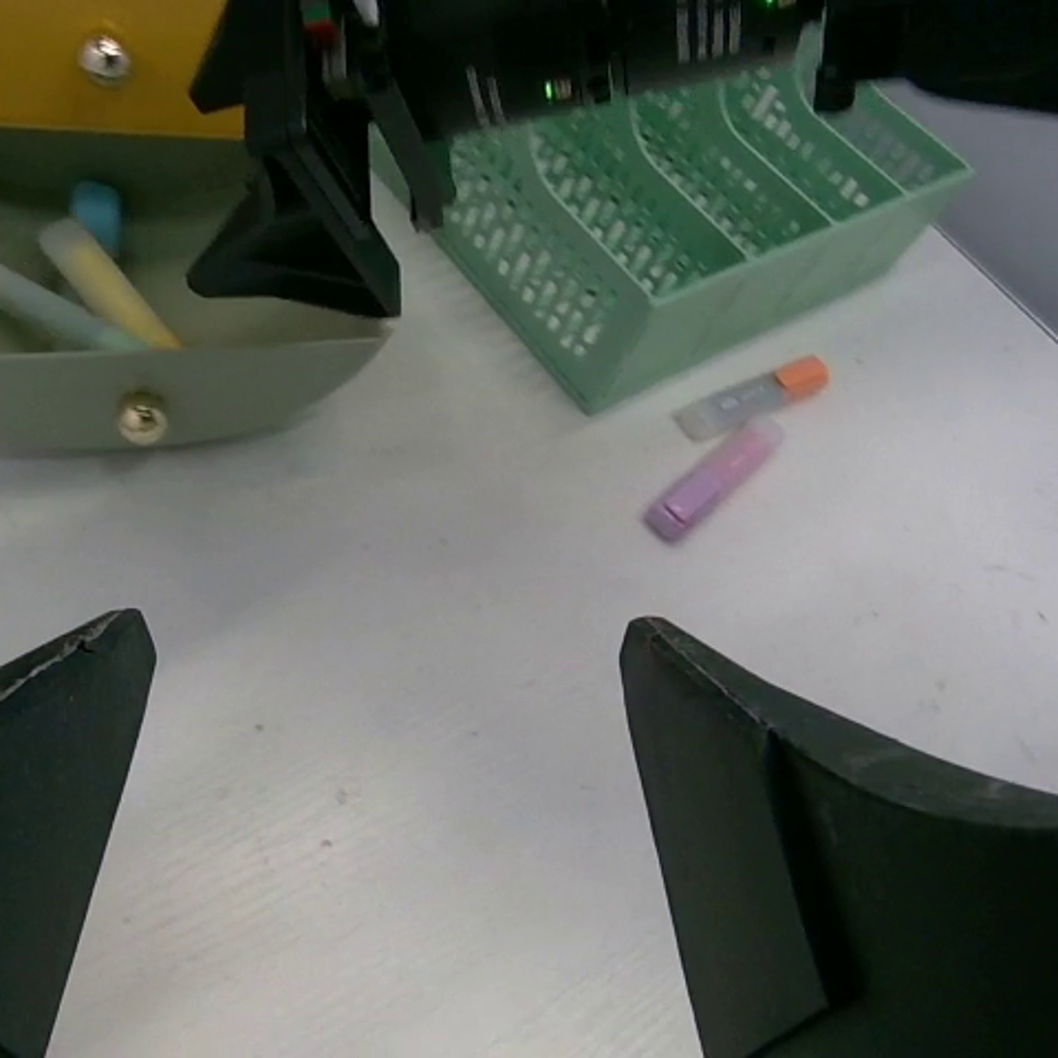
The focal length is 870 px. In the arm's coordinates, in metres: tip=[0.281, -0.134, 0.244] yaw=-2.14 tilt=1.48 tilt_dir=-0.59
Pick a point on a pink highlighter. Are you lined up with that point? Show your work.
Pink highlighter: pixel (730, 463)
Spot straight below the gripper: (269, 900)
Error right in the picture: about 0.241 m
Error up in the picture: about 0.245 m
Picture right, in the arm's axes = (cos(yaw), sin(yaw)) = (cos(-2.14), sin(-2.14)) = (-0.539, -0.842)
Picture up, in the arm's axes = (-sin(yaw), cos(yaw)) = (0.842, -0.539)
Move = error right * picture right + error up * picture up = 0.241 * (-0.539, -0.842) + 0.245 * (0.842, -0.539) = (0.076, -0.335) m
New position = tip + move = (0.281, -0.134) + (0.076, -0.335) = (0.357, -0.469) m
Distance to move = sqrt(0.076^2 + (-0.335)^2) = 0.344 m
Lined up (within 0.02 m)? 0.344 >= 0.02, so no
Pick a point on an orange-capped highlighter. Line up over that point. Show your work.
Orange-capped highlighter: pixel (726, 408)
Spot straight below the gripper: (269, 900)
Error right in the picture: about 0.248 m
Error up in the picture: about 0.290 m
Picture right, in the arm's axes = (cos(yaw), sin(yaw)) = (cos(-2.14), sin(-2.14)) = (-0.539, -0.842)
Picture up, in the arm's axes = (-sin(yaw), cos(yaw)) = (0.842, -0.539)
Move = error right * picture right + error up * picture up = 0.248 * (-0.539, -0.842) + 0.290 * (0.842, -0.539) = (0.111, -0.365) m
New position = tip + move = (0.281, -0.134) + (0.111, -0.365) = (0.392, -0.499) m
Distance to move = sqrt(0.111^2 + (-0.365)^2) = 0.382 m
Lined up to begin with (within 0.02 m)? 0.382 >= 0.02, so no
